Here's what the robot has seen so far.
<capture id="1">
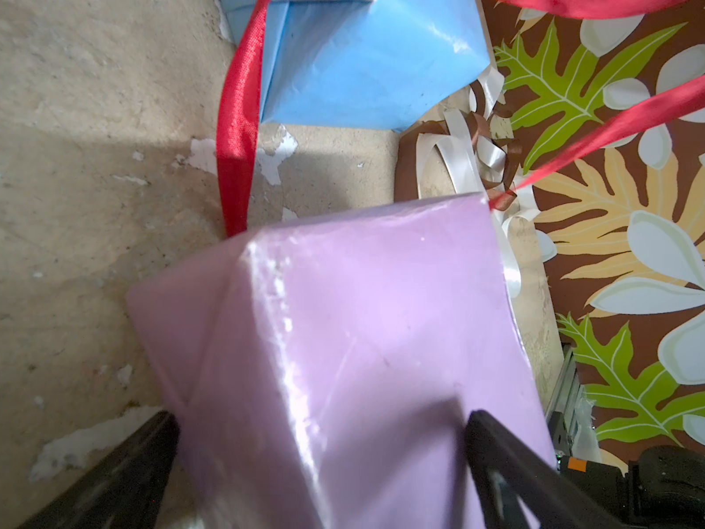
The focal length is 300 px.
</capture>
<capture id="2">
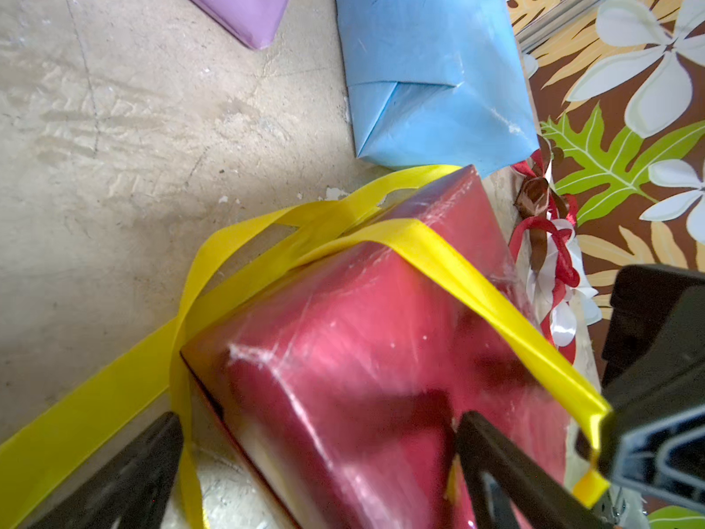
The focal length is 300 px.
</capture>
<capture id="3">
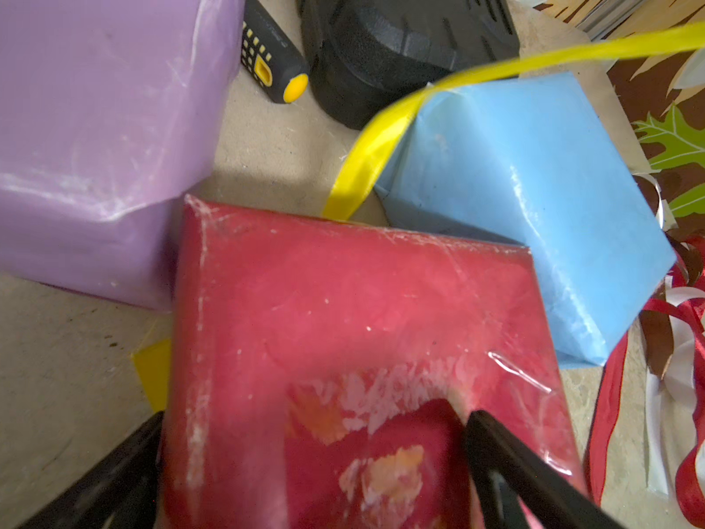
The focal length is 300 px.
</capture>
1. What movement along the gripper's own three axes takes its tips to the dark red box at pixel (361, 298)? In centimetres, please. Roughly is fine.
Right 1 centimeter, up 4 centimeters, forward 1 centimeter.
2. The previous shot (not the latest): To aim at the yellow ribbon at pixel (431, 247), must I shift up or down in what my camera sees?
Up.
